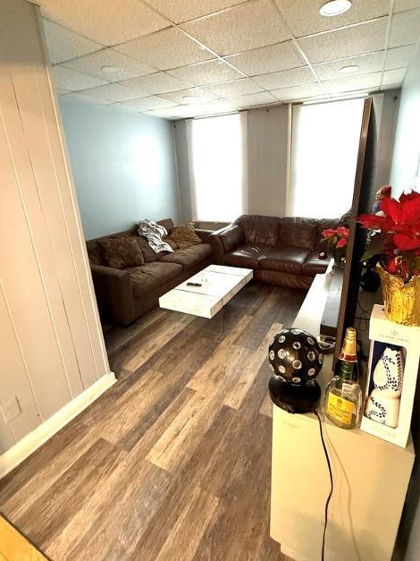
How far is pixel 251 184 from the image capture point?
4.16 metres

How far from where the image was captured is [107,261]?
125 inches

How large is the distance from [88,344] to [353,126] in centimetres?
398

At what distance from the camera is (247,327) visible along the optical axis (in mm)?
2699

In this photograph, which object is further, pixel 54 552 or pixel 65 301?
pixel 65 301

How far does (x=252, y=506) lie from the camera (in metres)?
1.33

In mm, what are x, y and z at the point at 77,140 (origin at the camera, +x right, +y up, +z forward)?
(-1591, 1715, 3089)

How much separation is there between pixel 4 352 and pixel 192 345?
1.40m

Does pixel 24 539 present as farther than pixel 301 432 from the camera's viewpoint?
Yes

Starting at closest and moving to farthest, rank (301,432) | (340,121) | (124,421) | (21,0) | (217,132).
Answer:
(301,432), (21,0), (124,421), (340,121), (217,132)

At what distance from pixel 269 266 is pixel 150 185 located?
239 centimetres

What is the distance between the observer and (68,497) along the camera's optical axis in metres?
1.45

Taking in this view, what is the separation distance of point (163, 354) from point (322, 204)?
10.2 ft

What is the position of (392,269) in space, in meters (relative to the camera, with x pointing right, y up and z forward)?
(0.49, 0.03, 0.67)

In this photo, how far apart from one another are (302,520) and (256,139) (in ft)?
13.9

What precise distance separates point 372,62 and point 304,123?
60.4 inches

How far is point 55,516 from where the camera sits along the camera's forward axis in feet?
4.54

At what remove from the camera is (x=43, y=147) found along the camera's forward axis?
56.5 inches

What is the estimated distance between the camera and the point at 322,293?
1.75 m

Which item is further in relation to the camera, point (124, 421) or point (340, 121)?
point (340, 121)

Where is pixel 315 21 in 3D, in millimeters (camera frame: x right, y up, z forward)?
(649, 1603, 1419)

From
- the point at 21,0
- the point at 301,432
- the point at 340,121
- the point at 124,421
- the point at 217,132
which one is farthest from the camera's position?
the point at 217,132

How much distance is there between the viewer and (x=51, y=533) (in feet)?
4.36
